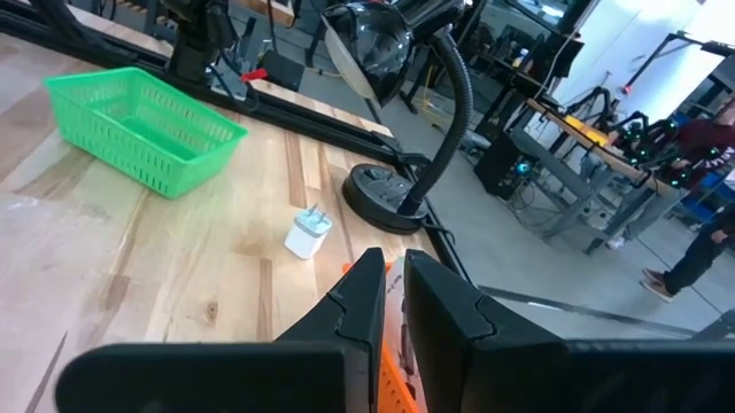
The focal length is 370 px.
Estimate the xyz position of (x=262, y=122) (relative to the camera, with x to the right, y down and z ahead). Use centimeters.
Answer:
(-16.0, -12.7, 57.6)

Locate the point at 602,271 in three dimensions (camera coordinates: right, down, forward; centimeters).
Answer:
(194.3, 55.1, 303.9)

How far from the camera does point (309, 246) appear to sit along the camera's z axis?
37.2cm

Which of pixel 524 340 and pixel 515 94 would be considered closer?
pixel 524 340

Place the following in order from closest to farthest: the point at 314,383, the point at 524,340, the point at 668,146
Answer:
1. the point at 314,383
2. the point at 524,340
3. the point at 668,146

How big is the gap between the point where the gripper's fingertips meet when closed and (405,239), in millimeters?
394

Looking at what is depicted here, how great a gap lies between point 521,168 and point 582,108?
0.854 metres

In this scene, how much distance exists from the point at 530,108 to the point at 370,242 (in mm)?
3573

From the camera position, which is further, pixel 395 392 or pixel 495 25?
pixel 495 25

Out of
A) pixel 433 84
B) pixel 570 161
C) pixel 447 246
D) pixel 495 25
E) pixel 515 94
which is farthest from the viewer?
pixel 433 84

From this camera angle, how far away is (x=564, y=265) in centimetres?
279.8

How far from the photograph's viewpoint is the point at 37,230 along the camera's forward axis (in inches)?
10.77

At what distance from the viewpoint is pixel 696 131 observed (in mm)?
2738

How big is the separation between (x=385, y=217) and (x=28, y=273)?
349mm

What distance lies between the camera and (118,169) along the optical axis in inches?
13.93

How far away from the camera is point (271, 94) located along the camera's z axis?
62.8cm

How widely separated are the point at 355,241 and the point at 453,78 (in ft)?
0.732

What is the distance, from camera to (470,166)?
144.14 inches

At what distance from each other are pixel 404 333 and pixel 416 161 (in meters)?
0.425

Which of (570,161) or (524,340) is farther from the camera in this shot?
(570,161)

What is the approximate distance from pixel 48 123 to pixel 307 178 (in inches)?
10.92

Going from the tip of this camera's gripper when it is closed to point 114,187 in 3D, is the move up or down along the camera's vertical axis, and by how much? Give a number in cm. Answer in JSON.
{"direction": "up", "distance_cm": 3.4}

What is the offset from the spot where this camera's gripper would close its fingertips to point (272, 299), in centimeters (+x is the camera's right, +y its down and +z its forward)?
(-9.1, 6.4, 21.2)

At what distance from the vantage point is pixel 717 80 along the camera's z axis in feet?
11.685

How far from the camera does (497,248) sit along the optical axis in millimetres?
2537

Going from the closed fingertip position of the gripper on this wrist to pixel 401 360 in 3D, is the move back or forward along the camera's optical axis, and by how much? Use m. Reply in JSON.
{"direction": "forward", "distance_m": 0.182}

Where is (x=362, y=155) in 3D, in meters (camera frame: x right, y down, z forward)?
(-0.006, -0.085, 0.648)
